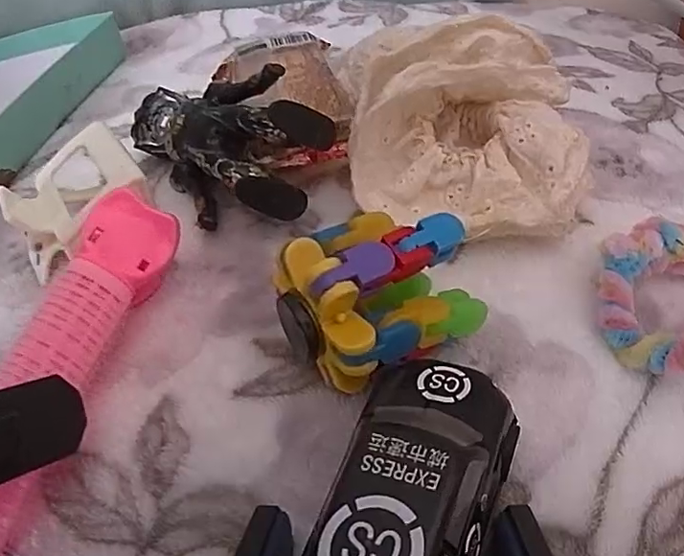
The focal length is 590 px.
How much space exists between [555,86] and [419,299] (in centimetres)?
10.6

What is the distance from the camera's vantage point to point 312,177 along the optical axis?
20.7 centimetres

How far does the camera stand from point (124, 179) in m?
0.171

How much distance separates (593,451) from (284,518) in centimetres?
7.2

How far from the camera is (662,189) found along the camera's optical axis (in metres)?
0.193

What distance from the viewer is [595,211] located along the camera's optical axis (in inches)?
7.28

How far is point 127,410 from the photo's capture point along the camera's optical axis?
0.470 ft

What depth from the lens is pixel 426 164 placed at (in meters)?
0.178

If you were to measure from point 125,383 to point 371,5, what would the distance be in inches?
11.28

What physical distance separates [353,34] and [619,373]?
0.240 meters

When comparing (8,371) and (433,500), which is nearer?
(433,500)

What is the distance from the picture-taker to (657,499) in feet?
0.366

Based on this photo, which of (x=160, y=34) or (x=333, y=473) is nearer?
(x=333, y=473)

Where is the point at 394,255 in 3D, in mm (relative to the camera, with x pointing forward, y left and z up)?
(129, -11, 5)

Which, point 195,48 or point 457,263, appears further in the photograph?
point 195,48

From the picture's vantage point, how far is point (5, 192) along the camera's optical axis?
0.175 metres

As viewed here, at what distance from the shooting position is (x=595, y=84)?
0.253 meters

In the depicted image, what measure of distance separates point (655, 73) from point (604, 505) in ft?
0.807

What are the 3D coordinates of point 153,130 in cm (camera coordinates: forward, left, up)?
(21.1, 7.1, 5.7)

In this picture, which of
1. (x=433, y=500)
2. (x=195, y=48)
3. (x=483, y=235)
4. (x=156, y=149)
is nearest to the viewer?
(x=433, y=500)

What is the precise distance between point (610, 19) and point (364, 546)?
1.175 feet

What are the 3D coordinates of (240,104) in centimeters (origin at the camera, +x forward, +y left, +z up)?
(20.3, 3.6, 6.2)

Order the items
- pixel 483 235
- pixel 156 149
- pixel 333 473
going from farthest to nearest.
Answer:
pixel 156 149, pixel 483 235, pixel 333 473
